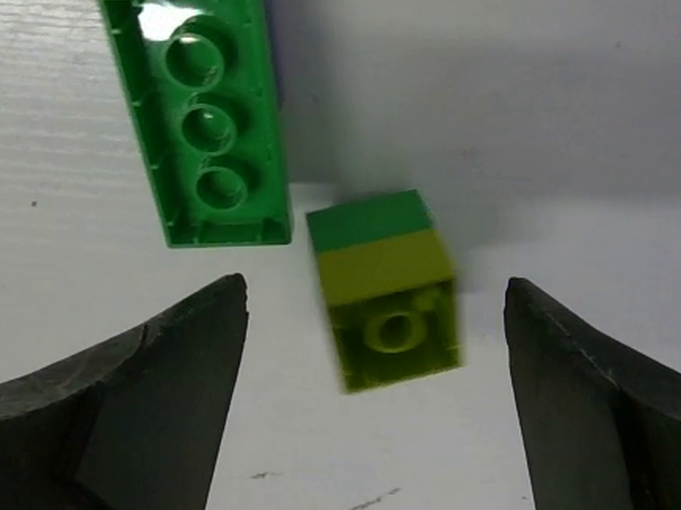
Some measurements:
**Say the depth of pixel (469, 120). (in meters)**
0.159 meters

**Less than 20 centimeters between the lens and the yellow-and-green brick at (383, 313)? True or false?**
true

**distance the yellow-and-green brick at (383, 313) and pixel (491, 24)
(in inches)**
2.9 inches

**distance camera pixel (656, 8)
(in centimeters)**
13.8 centimeters

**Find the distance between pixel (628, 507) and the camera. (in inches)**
2.7 inches

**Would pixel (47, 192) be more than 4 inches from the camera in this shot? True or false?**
true

